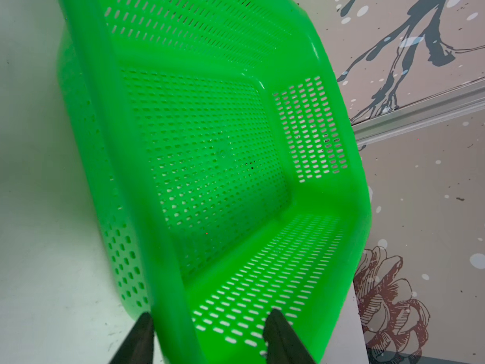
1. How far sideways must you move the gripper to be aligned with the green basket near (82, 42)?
4.6 centimeters left
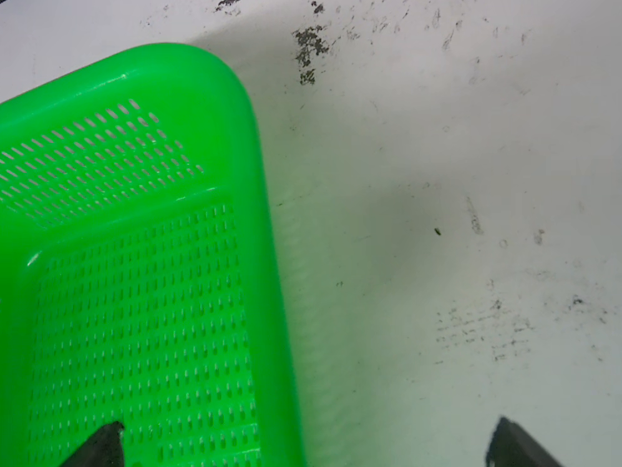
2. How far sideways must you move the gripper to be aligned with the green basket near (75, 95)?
12.2 centimeters left
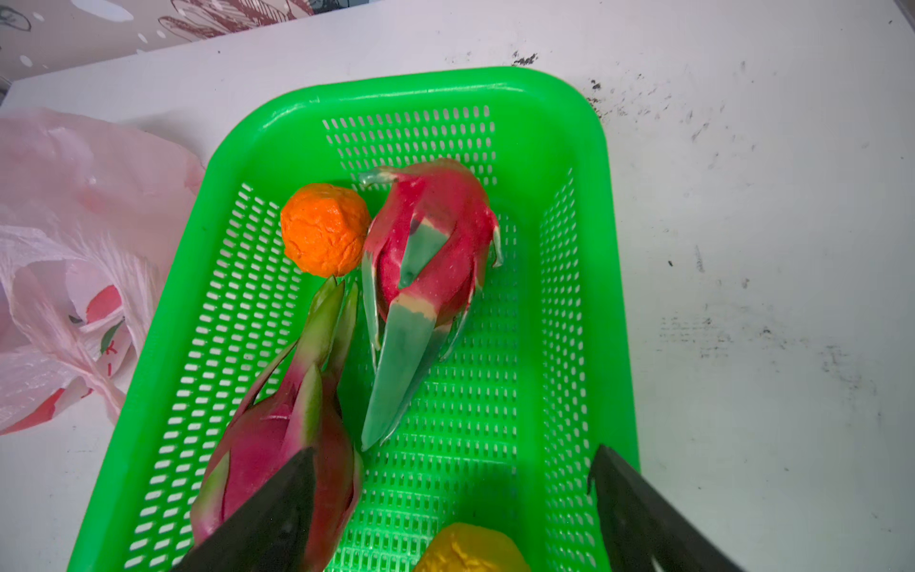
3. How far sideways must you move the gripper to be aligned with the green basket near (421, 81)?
2.2 centimeters left
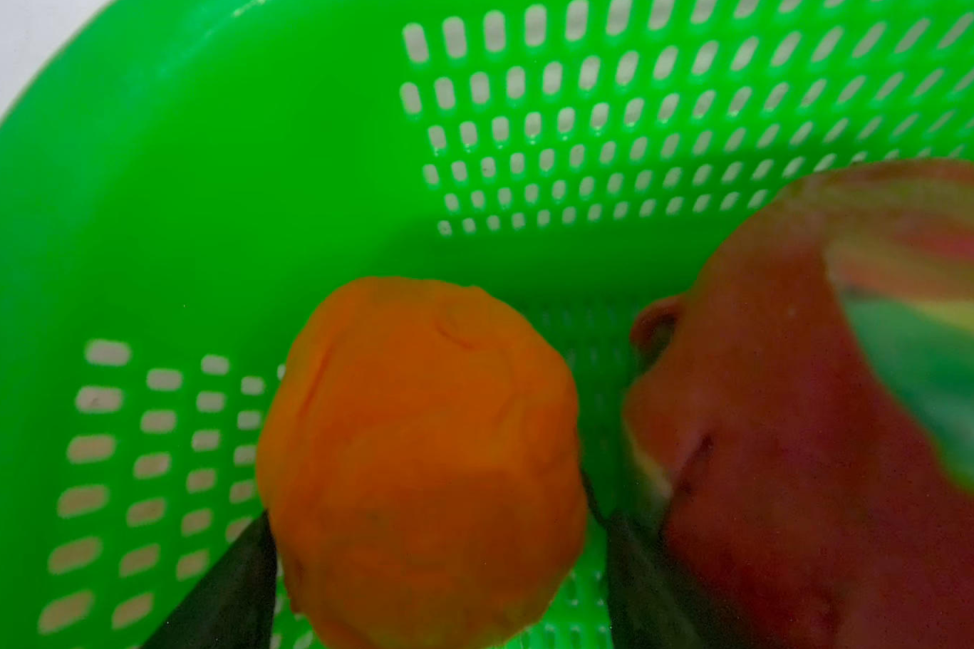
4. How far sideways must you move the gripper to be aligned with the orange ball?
0.3 centimeters left
